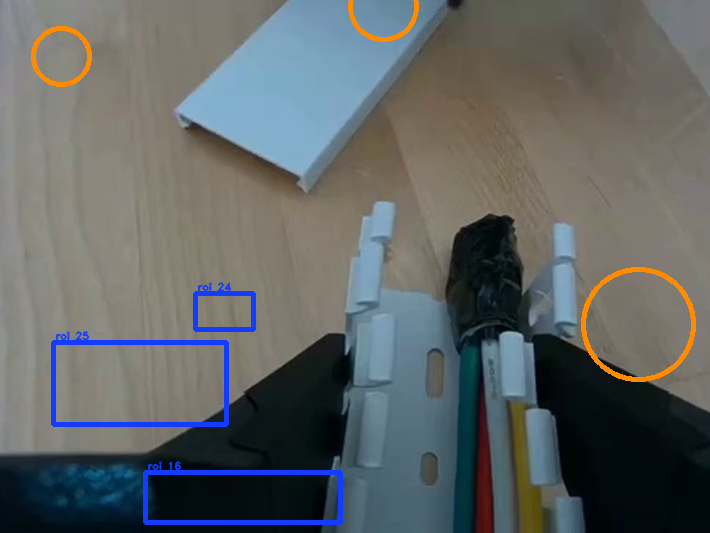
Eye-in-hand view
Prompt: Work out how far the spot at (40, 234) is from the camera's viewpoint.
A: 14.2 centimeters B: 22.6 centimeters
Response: A

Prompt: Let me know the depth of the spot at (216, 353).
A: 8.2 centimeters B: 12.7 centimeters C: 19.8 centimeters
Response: B

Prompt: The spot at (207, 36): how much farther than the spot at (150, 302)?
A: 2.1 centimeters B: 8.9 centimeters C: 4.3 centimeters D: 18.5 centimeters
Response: C

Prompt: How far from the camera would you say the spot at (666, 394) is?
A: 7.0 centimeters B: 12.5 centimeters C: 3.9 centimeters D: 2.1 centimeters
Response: A

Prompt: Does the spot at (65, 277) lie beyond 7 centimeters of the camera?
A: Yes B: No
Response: A

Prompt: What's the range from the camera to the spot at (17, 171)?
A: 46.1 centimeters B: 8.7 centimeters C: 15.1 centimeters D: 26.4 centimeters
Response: C

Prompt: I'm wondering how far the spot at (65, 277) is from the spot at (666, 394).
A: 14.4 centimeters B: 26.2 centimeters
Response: A

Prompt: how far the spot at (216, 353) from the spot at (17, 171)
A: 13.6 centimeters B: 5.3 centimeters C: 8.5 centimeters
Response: C

